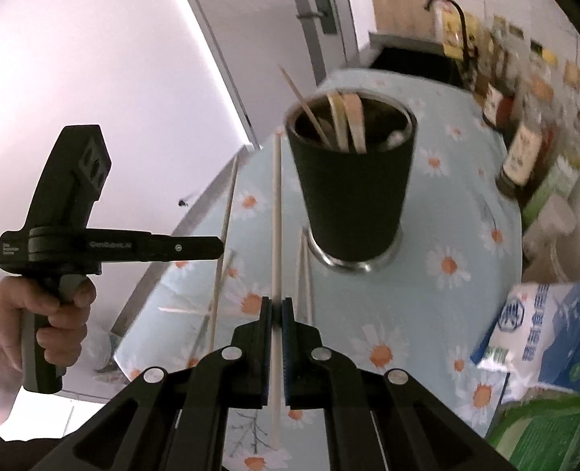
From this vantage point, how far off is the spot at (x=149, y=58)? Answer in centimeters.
96.8 cm
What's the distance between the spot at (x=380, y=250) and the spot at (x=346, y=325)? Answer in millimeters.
88 mm
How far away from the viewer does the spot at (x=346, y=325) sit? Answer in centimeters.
24.4 cm
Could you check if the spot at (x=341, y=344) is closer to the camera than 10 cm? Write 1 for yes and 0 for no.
0
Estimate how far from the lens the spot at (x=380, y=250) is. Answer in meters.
0.259 m
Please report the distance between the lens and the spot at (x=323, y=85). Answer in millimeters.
563 mm
